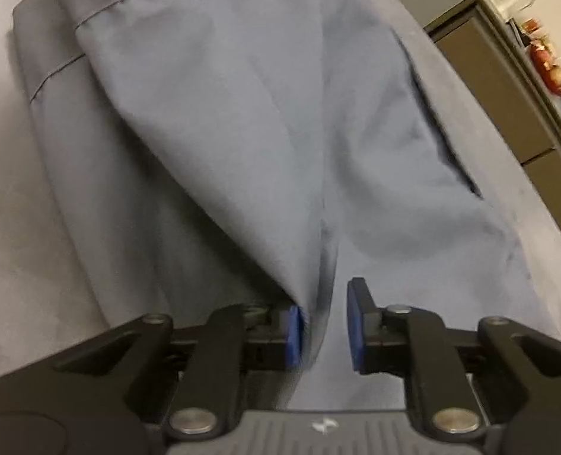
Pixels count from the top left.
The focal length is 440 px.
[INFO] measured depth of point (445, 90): 0.50 m
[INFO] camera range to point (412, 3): 1.32 m
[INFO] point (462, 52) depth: 1.33 m
